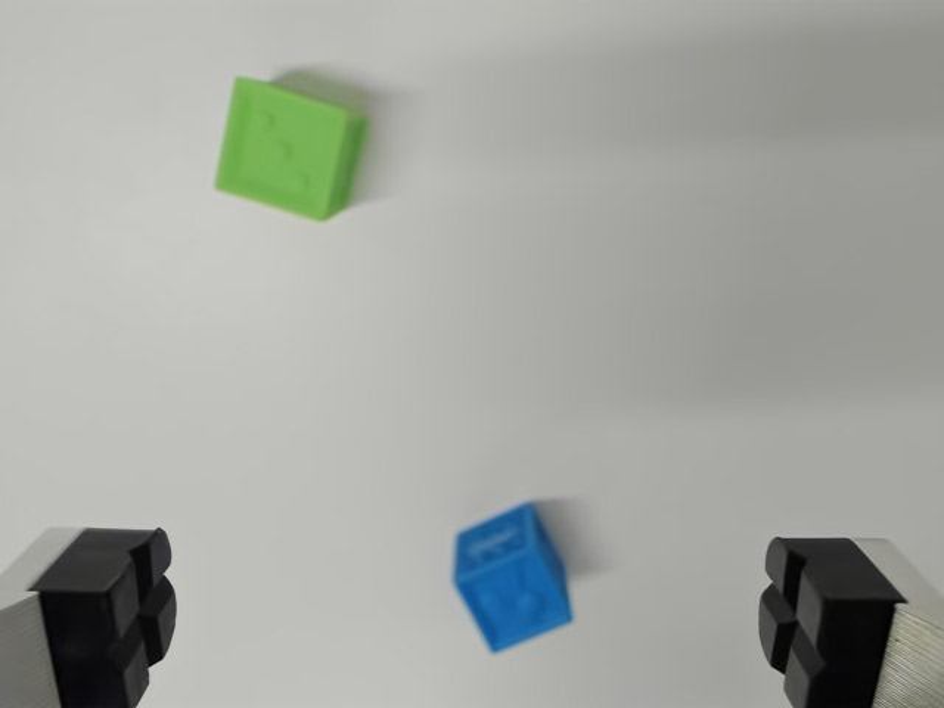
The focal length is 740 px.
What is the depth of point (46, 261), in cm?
43.0
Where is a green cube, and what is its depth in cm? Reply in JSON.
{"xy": [288, 148], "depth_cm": 35.7}
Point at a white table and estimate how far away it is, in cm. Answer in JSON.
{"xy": [663, 295], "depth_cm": 42.8}
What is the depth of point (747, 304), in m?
0.428
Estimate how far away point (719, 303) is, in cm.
42.8
